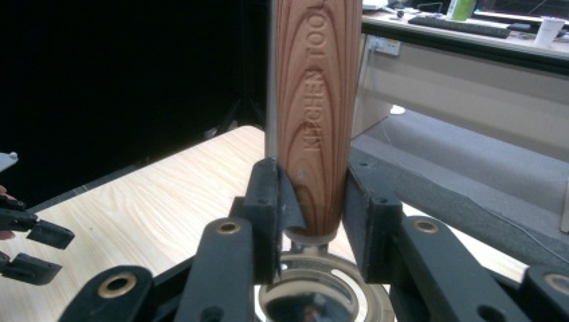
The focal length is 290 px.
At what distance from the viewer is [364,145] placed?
220.5 centimetres

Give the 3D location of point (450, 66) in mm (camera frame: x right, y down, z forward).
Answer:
(902, -512, 1572)

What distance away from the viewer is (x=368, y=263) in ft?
0.261

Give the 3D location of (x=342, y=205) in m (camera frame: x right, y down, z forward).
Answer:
(0.021, 0.016, 0.104)

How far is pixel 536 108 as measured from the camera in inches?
55.58

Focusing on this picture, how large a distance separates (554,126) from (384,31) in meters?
0.978

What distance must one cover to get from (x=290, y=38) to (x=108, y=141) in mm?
1280

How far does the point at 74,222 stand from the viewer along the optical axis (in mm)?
441

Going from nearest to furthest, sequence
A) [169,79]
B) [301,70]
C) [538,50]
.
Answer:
1. [301,70]
2. [538,50]
3. [169,79]

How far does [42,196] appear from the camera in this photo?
107.0 cm

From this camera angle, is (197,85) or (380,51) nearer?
(197,85)

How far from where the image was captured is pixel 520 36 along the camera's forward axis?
4.999 ft

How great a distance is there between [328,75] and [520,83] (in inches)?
70.17

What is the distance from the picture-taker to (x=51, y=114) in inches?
37.82

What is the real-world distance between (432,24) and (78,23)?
66.17 inches

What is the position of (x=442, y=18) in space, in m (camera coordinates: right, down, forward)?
(1.004, -0.906, 1.838)

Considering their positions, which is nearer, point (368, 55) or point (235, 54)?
point (235, 54)

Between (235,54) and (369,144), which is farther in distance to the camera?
(369,144)

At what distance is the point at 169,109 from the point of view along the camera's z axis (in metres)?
1.323

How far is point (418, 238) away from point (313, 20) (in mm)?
61

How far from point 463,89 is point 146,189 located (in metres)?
1.679

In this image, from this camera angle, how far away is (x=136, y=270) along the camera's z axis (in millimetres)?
61

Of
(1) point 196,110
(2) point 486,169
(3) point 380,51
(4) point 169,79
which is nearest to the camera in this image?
(4) point 169,79
